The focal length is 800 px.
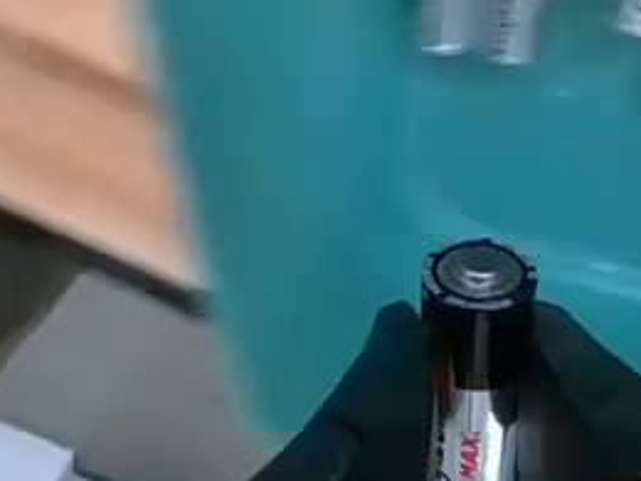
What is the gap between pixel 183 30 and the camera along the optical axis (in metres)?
0.11

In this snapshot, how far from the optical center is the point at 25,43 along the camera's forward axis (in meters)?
0.24

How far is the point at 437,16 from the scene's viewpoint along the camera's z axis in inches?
6.67

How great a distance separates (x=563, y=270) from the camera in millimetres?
218

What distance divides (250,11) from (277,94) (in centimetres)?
2.0

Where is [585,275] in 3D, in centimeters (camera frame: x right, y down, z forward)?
(7.4, 0.9, 21.6)

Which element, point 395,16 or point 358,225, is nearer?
point 395,16

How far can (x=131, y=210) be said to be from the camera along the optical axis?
11.15 inches

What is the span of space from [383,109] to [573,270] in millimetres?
71

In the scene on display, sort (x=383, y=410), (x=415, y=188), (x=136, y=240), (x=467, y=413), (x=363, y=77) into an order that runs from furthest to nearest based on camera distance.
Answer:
(x=136, y=240) > (x=415, y=188) > (x=363, y=77) > (x=467, y=413) > (x=383, y=410)

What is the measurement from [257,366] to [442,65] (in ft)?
0.27

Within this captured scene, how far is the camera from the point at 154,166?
10.18 inches

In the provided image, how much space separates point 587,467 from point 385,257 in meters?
0.14

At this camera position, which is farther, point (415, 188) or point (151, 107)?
point (151, 107)

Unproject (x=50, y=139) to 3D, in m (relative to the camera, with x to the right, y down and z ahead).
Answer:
(-0.087, -0.033, 0.267)

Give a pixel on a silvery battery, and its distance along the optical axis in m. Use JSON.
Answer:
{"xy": [469, 334], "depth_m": 0.091}

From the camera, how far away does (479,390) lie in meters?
0.10

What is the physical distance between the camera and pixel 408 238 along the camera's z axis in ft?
0.73
